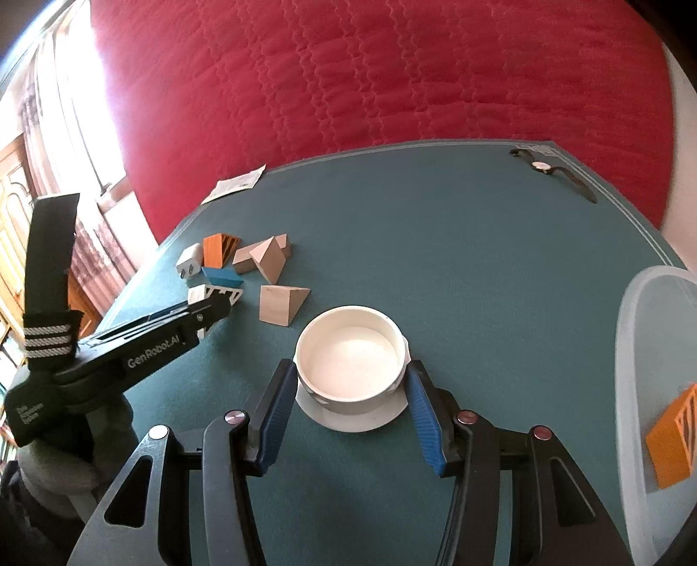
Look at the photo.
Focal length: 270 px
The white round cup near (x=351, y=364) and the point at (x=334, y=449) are 4.7cm apart.
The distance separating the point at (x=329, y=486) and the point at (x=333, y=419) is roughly 3.6cm.
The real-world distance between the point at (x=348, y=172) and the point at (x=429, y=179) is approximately 13.8cm.
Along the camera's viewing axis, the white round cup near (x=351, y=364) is 12.5cm out.
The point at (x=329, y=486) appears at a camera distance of 10.8cm.
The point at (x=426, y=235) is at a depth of 23.0cm.
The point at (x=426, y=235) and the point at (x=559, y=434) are 18.9cm apart.
